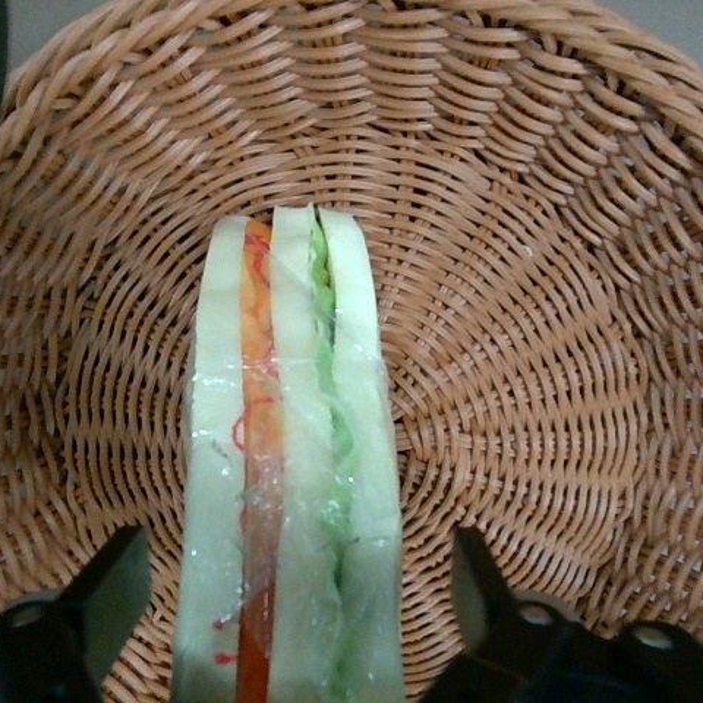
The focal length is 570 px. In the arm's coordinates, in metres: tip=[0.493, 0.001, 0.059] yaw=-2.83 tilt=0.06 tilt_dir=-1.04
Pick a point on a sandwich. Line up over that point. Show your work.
Sandwich: at (287, 484)
Where the gripper would land: (304, 540)
Offset right in the picture ≈ -0.001 m
Offset up in the picture ≈ 0.028 m
Picture right, in the arm's axes = (cos(yaw), sin(yaw)) = (cos(-2.83), sin(-2.83)) = (-0.952, -0.307)
Picture up, in the arm's axes = (-sin(yaw), cos(yaw)) = (0.307, -0.952)
Move = offset right × picture right + offset up × picture up = -0.001 × (-0.952, -0.307) + 0.028 × (0.307, -0.952) = (0.010, -0.026) m
Target = tip + move = (0.493, 0.001) + (0.010, -0.026) = (0.503, -0.025) m
Length of the move = √(0.010² + (-0.026)²) = 0.028 m
Lined up before the move (within 0.02 m)? 0.028 ≥ 0.02, so no
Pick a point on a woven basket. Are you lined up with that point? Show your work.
Woven basket: at (577, 293)
Where the gripper would land: (304, 540)
Offset right in the picture ≈ 0.094 m
Offset up in the picture ≈ 0.070 m
Picture right, in the arm's axes = (cos(yaw), sin(yaw)) = (cos(-2.83), sin(-2.83)) = (-0.952, -0.307)
Picture up, in the arm's axes = (-sin(yaw), cos(yaw)) = (0.307, -0.952)
Move = offset right × picture right + offset up × picture up = 0.094 × (-0.952, -0.307) + 0.070 × (0.307, -0.952) = (-0.068, -0.095) m
Target = tip + move = (0.493, 0.001) + (-0.068, -0.095) = (0.425, -0.094) m
Length of the move = √((-0.068)² + (-0.095)²) = 0.117 m
Lined up (within 0.02 m)? 0.117 ≥ 0.02, so no
